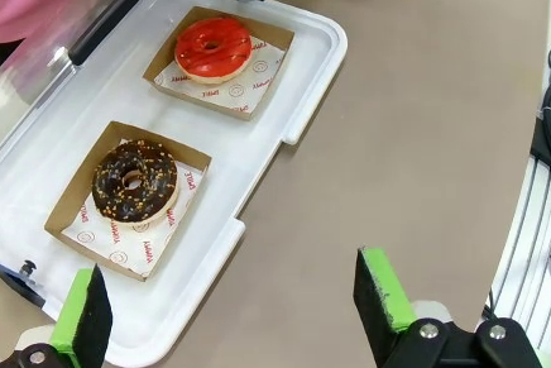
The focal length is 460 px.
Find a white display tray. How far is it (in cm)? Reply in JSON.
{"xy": [4, 210], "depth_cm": 49.6}
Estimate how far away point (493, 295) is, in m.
0.504
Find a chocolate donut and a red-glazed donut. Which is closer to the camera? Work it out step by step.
Chocolate donut: pixel (135, 185), depth ~ 45.8 cm
Red-glazed donut: pixel (214, 48), depth ~ 54.1 cm
Compare the depths: 45.8 < 54.1
Closer to the camera: chocolate donut
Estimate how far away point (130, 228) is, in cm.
45.7
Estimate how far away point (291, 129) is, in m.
0.474
